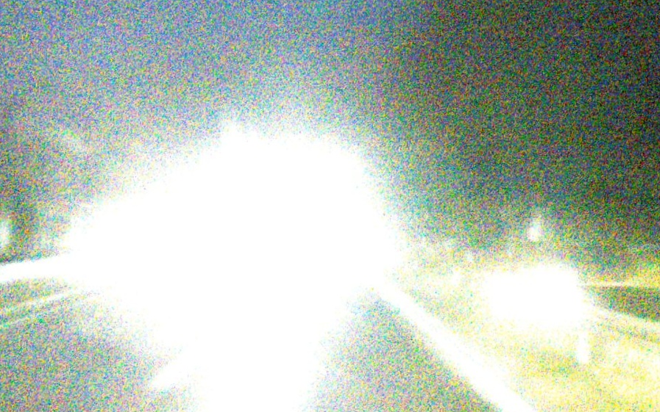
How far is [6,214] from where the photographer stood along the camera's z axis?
27.3 metres

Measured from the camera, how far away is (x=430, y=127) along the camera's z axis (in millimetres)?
65262

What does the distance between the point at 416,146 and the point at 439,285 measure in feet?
135

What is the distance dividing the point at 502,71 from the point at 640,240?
26131 mm

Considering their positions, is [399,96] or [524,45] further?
[399,96]

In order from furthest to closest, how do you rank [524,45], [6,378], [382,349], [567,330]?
[524,45], [567,330], [382,349], [6,378]

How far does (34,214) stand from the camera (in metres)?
29.9

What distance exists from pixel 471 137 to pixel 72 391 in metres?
43.0

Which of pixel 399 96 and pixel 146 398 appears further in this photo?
pixel 399 96

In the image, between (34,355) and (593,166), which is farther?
(593,166)

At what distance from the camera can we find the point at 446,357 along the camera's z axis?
48.0 ft

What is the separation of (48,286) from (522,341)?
47.2 feet

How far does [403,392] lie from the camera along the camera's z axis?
1124 cm

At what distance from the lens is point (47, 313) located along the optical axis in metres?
21.4

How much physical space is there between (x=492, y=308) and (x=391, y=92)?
48382 mm

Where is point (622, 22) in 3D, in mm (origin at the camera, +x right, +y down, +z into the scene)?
(7001, -4195, 28310)

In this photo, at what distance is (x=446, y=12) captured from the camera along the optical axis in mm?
42236

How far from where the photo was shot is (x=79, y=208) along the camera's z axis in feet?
117

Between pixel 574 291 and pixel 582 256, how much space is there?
501 mm

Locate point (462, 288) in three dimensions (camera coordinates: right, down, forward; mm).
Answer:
(2803, 1657, 25066)

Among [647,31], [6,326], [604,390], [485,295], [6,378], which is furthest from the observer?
[647,31]

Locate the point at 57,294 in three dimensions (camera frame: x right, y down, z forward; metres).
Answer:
(-6.15, 1.92, 26.94)

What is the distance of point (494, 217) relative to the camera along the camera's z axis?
23.1 m
